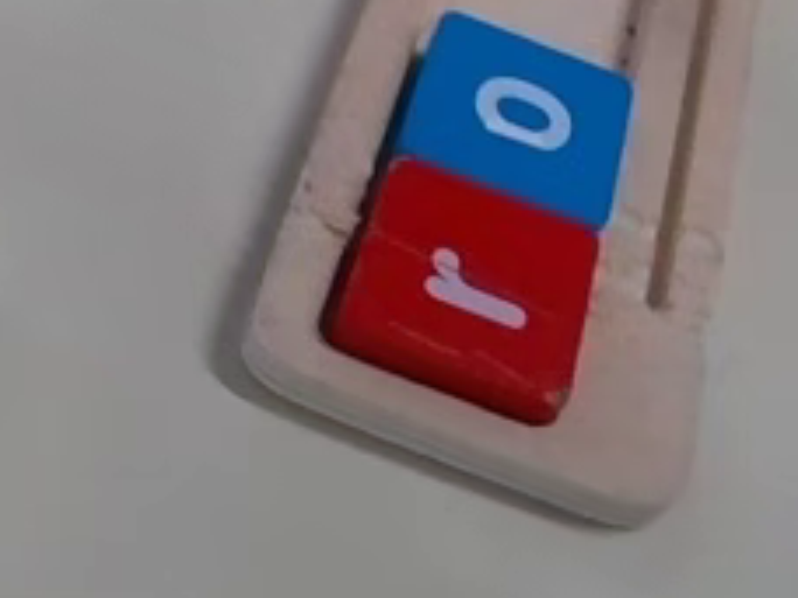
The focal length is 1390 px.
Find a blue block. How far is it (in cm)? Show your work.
Location: (516, 117)
Edges: (419, 79), (622, 156)
Size in pixels = sqrt((622 - 419)**2 + (156 - 79)**2) = 217 px
True size ~ 3.1 cm
Distance = focal length * true size / size in pixels = 1390 * 3.1 / 217 = 19.9 cm
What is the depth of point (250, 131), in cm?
18.9
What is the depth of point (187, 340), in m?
0.171
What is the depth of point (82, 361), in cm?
16.6
